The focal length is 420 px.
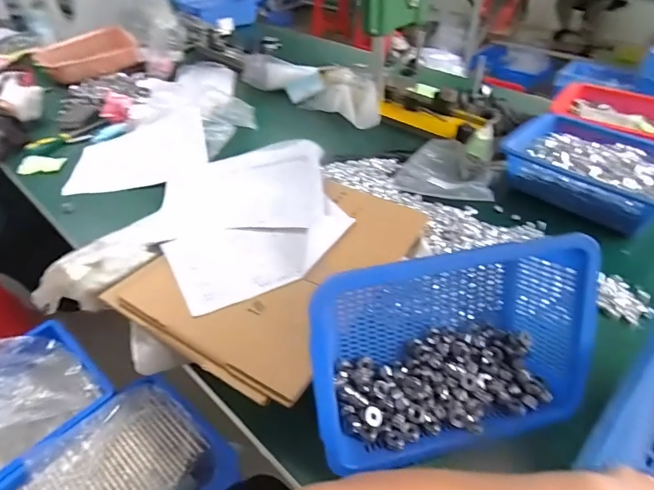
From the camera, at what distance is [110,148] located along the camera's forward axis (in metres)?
0.979

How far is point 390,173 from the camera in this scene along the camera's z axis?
88.2cm

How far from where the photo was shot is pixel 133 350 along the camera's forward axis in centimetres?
52.6

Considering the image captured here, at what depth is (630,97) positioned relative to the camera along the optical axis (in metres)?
1.034

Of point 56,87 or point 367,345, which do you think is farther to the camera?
point 56,87

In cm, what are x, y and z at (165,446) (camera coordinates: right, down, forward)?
(-30.9, 38.4, 80.5)

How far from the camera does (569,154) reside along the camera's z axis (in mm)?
854

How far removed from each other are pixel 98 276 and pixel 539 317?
0.608 metres

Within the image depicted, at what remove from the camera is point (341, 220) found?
689mm

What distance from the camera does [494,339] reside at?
21.23 inches

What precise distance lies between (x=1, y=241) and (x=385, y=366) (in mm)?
1102

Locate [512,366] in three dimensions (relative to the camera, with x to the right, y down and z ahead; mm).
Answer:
(226, 149, 514)

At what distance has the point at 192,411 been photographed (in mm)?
850

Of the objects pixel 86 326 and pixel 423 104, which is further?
pixel 86 326

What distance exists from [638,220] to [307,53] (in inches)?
50.90

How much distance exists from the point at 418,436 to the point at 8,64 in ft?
5.670

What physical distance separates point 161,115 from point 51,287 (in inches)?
21.63

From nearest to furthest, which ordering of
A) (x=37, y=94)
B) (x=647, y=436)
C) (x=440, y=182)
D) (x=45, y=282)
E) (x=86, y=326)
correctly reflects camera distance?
(x=647, y=436) → (x=45, y=282) → (x=440, y=182) → (x=37, y=94) → (x=86, y=326)

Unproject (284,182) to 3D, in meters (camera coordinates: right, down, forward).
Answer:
(-0.074, -0.109, 0.740)

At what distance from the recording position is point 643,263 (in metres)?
0.711

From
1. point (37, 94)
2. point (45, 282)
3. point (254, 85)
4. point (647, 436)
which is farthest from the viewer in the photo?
point (254, 85)

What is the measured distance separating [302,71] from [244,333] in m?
1.004

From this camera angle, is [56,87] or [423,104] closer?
[423,104]
